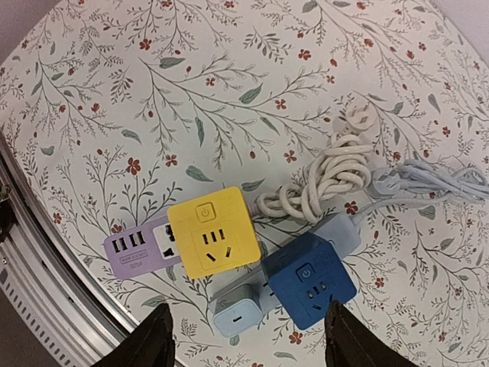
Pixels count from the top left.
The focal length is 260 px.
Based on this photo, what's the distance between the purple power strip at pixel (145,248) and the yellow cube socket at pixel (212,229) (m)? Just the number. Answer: 0.10
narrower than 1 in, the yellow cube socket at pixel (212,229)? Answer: No.
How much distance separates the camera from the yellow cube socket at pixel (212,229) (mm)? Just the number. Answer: 189
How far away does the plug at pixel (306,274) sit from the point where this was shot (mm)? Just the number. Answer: 189
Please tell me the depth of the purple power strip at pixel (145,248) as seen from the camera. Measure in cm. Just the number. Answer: 24
